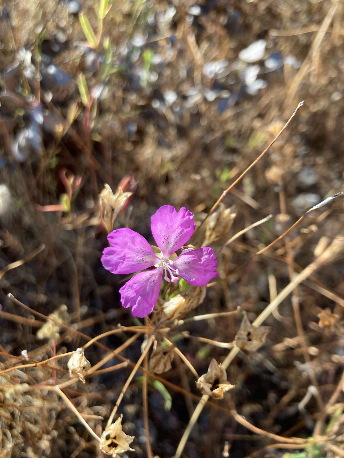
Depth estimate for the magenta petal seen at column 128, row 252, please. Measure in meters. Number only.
0.124
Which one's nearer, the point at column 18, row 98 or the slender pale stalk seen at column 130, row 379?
slender pale stalk seen at column 130, row 379
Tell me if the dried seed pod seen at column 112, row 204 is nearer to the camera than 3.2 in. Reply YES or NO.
NO.
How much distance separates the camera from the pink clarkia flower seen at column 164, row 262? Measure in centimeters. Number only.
12.7
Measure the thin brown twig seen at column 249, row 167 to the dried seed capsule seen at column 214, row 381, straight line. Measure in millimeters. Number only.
55
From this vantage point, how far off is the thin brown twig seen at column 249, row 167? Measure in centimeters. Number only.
11.6
